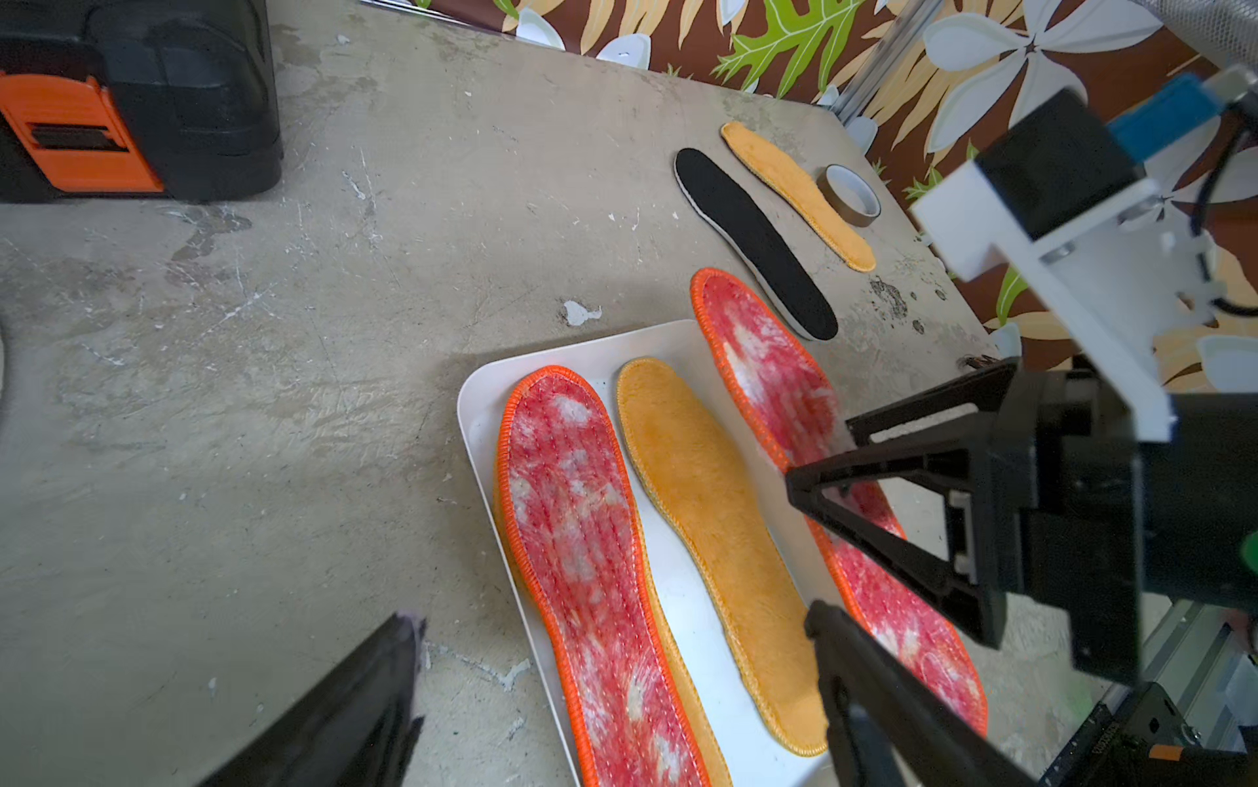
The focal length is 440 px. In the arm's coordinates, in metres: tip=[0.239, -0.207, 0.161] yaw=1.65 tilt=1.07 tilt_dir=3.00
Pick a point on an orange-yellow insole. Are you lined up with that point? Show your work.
Orange-yellow insole: pixel (715, 545)
Going straight down, the gripper lands at: (510, 660)
Error right in the image: about 0.112 m
Error up in the image: about 0.057 m
Image right, in the arm's axes = (cos(yaw), sin(yaw)) = (cos(1.65), sin(1.65)) = (-0.079, 0.997)
Image up, in the arm's axes = (-sin(yaw), cos(yaw)) = (-0.997, -0.079)
Move = error right * image right + error up * image up = 0.112 * (-0.079, 0.997) + 0.057 * (-0.997, -0.079) = (-0.066, 0.107) m
Goal = tip + move = (0.239, -0.207) + (-0.066, 0.107) = (0.173, -0.100) m
Distance to move = sqrt((-0.066)^2 + 0.107^2) = 0.126 m
Lined up (within 0.02 m)? 0.126 >= 0.02, so no
